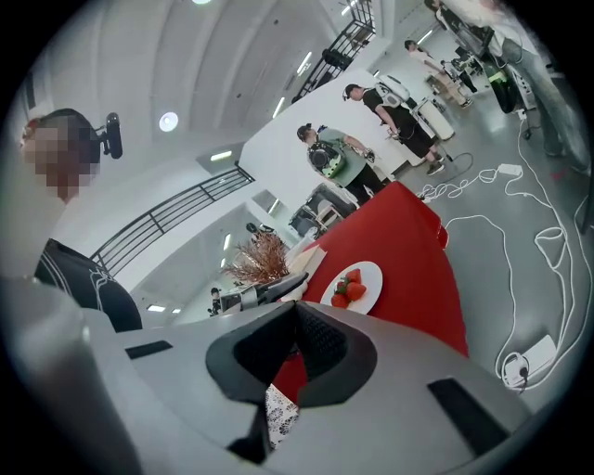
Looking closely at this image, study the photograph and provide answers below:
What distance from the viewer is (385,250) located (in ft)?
0.905

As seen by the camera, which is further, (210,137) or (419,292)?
(210,137)

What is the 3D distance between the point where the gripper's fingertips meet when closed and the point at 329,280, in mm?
306

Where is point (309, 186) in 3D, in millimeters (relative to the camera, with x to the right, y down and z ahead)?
(348, -1347, 3679)

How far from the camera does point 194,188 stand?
10.932ft

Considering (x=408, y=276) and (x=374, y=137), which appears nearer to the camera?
(x=408, y=276)

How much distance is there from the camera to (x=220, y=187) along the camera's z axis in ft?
12.719

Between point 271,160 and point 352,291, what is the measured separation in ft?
14.117

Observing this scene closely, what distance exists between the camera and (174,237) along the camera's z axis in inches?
95.72

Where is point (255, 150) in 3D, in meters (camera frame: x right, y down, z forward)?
(-1.248, -2.588, 3.813)

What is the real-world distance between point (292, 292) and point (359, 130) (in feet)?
10.599

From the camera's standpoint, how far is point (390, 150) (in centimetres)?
221.3

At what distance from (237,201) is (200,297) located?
5.656 metres

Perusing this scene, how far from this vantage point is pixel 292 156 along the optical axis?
339.8 cm

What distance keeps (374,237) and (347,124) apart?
123.46 inches

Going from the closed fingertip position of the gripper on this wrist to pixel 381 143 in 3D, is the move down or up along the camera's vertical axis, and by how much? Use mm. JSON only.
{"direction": "up", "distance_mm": 1869}

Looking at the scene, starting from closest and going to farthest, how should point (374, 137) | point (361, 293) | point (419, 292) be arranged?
point (419, 292) → point (361, 293) → point (374, 137)

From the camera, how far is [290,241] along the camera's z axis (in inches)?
160.14

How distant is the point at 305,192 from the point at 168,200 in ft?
12.049

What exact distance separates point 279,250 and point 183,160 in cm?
545.6

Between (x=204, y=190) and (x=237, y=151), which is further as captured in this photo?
(x=237, y=151)

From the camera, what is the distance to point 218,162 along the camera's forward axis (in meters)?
5.474

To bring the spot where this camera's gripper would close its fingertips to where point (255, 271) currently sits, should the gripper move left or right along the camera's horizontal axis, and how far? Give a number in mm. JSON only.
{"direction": "left", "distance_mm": 113}

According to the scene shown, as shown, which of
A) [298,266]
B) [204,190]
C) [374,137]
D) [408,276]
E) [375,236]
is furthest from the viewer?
[204,190]

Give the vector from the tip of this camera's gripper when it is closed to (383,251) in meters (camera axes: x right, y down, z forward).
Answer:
(0.196, -0.017, 0.170)

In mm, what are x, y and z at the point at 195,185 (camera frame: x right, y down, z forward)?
(-2982, -1488, 3482)

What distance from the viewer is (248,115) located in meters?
5.408
